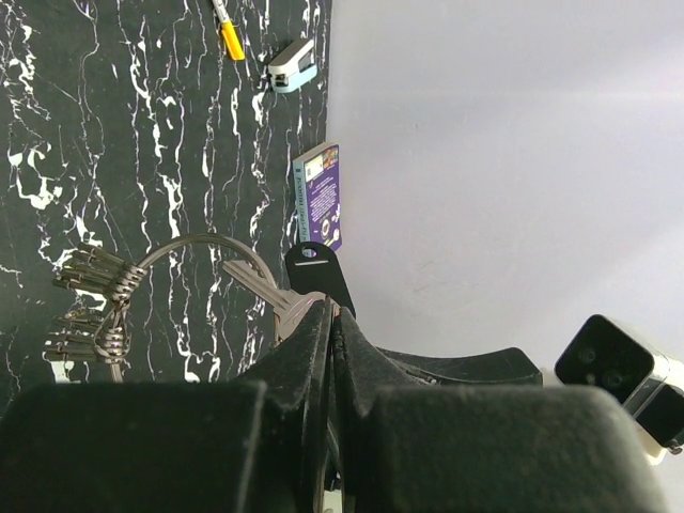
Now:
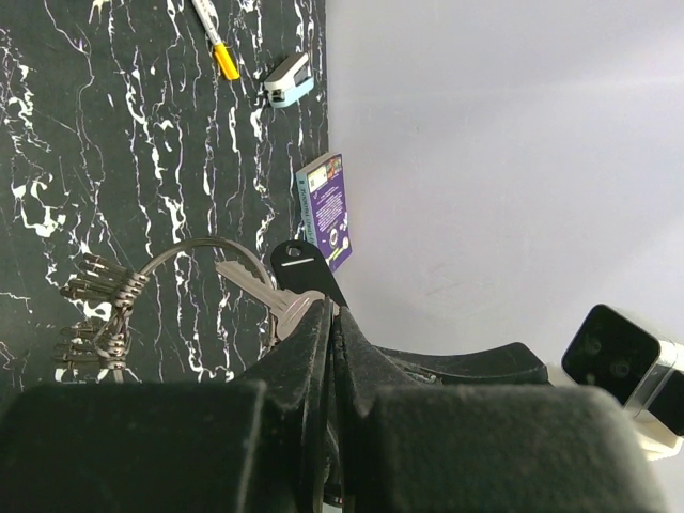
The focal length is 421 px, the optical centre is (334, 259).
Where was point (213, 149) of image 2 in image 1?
[213, 130]
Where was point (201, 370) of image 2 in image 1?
[188, 354]
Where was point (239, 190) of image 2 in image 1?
[237, 174]
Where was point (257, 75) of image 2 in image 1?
[261, 57]
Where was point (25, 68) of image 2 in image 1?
[28, 29]
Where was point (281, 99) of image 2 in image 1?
[284, 85]
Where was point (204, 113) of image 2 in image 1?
[207, 93]
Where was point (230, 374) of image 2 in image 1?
[216, 360]
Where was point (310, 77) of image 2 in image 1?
[313, 64]
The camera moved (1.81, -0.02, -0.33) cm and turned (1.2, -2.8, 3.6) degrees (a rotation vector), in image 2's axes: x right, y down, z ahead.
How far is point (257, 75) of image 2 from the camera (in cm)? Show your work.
In image 1: (261, 57)
Lens distortion: small
Without the rotation = (261, 57) rotated by (-1.2, 2.8, -3.6) degrees = (271, 74)
Disparity in x = 271 - 257 = 14 px
Pixels from centre = 271 - 334 = -63 px
Depth = (focal length * move right - pixels from centre * move ahead) / disparity = (421 * 1.81 - (-63) * (-0.33)) / 14 = (762.01 - 20.79) / 14 = 741.22 / 14 = 52.9 cm
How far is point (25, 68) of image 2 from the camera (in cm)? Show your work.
In image 1: (28, 29)
Lens distortion: small
Without the rotation = (28, 29) rotated by (-1.2, 2.8, -3.6) degrees = (49, 66)
Disparity in x = 49 - 25 = 24 px
Pixels from centre = 49 - 334 = -285 px
Depth = (focal length * move right - pixels from centre * move ahead) / disparity = (421 * 1.81 - (-285) * (-0.33)) / 24 = (762.01 - 94.05) / 24 = 667.96 / 24 = 27.8 cm
